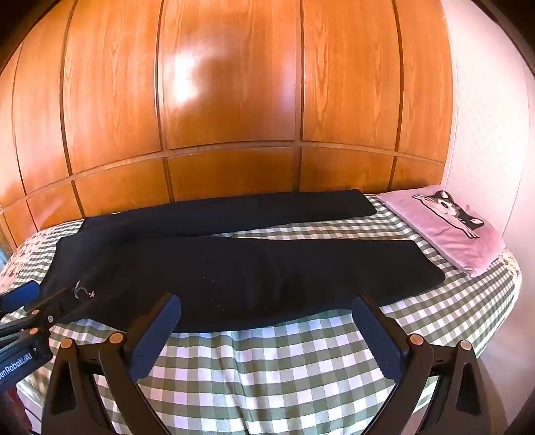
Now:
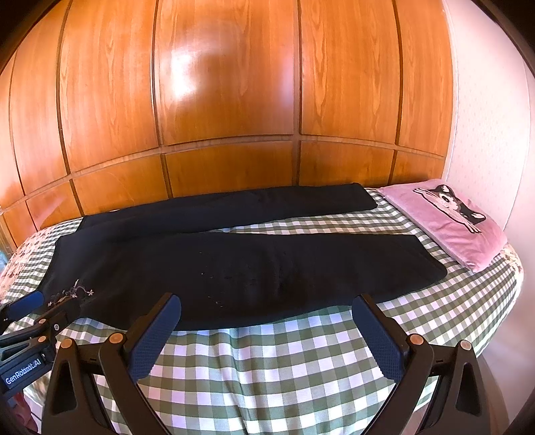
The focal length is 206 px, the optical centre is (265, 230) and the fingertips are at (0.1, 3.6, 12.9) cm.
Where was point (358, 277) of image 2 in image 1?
[357, 282]
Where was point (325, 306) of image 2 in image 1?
[325, 310]
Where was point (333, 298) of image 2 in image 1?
[333, 302]
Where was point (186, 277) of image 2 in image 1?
[188, 280]
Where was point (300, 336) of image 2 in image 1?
[300, 339]
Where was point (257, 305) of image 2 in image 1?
[258, 308]
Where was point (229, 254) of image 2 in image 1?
[231, 258]
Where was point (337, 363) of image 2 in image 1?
[337, 365]
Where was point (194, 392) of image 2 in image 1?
[197, 393]
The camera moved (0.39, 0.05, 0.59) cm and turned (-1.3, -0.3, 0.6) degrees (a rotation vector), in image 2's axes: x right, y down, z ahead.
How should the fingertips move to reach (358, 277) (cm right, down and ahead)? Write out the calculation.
Same point in image 1: (357, 282)
Lens distortion: small
With the camera's turn undone = (357, 282) rotated by (1.3, 0.3, -0.6) degrees = (358, 276)
Disparity in y = 276 − 277 = -1 px, too small to triangulate
Estimated depth ≈ 28.6 cm
Right of the camera ≈ 14.2 cm
Down from the camera ≈ 7.2 cm
From the fingertips = (right, down, depth) − fingertips = (14.2, 7.2, 28.6) − (0.1, 3.6, 12.9) = (14.1, 3.6, 15.7) cm
Between the fingers? no
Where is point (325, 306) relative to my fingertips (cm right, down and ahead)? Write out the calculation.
Same point in image 1: (325, 310)
Lens distortion: small
With the camera's turn undone = (325, 310) rotated by (1.3, 0.3, -0.6) degrees = (326, 304)
Disparity in y = 304 − 306 = -2 px, too small to triangulate
Estimated depth ≈ 23.9 cm
Right of the camera ≈ 7.6 cm
Down from the camera ≈ 9.5 cm
From the fingertips = (right, down, depth) − fingertips = (7.6, 9.5, 23.9) − (0.1, 3.6, 12.9) = (7.5, 5.9, 11.0) cm
Between the fingers? no
